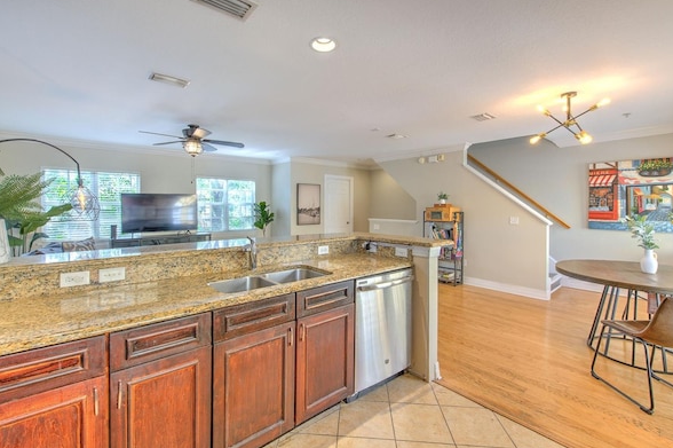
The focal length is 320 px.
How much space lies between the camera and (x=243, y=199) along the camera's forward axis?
23.9 feet

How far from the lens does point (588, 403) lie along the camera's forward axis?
234 centimetres

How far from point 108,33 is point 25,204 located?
1144 millimetres

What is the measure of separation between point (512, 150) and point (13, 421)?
7.17m

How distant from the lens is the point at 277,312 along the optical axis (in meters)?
1.78

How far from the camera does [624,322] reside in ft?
8.83

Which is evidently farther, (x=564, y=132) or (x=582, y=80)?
(x=564, y=132)

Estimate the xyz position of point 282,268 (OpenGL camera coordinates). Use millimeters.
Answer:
(-401, -324, -2320)

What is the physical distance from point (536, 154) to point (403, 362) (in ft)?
16.9

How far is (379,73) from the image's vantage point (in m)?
2.55

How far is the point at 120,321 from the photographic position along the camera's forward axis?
127cm

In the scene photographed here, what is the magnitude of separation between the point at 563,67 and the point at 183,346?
3131 millimetres

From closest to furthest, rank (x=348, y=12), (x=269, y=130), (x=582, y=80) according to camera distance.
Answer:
(x=348, y=12) → (x=582, y=80) → (x=269, y=130)

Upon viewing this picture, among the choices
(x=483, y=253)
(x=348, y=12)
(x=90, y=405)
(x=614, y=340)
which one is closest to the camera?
(x=90, y=405)

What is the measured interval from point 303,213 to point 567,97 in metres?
5.31

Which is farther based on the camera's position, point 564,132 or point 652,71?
point 564,132

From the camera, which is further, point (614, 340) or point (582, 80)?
point (614, 340)

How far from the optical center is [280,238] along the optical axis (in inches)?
107

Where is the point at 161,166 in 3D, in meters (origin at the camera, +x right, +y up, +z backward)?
(-3.44, 1.13, -6.14)

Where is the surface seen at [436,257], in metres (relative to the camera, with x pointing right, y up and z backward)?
(0.80, -0.26, -2.57)

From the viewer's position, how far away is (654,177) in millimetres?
4633

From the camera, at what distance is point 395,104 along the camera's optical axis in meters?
3.35

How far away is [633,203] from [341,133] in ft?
14.5
